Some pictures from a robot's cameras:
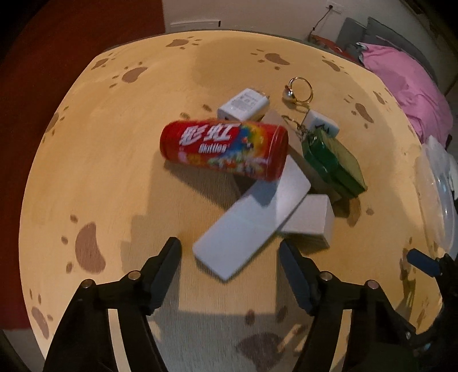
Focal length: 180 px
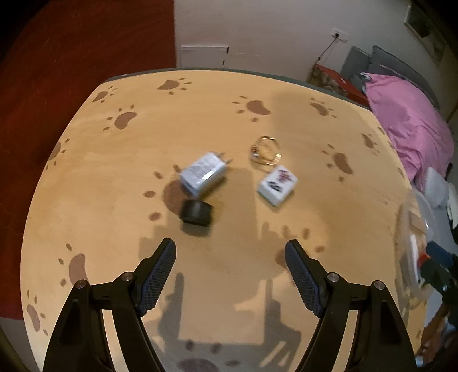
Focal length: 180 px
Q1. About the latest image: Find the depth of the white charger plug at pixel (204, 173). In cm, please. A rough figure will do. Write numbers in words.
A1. Eighteen centimetres

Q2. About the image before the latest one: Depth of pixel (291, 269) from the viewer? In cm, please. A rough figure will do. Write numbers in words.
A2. Nine centimetres

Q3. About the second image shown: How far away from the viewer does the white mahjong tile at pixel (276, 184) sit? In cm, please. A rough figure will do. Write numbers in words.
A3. Eighteen centimetres

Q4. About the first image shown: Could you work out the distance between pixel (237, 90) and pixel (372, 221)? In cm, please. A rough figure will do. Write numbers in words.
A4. Twenty-two centimetres

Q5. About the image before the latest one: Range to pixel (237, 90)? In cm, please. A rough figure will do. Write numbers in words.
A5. Eighteen centimetres

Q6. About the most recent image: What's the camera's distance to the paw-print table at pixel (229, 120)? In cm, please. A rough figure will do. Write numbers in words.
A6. Twenty-four centimetres

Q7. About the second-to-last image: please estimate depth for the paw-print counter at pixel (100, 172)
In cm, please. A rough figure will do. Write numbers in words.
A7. Fourteen centimetres

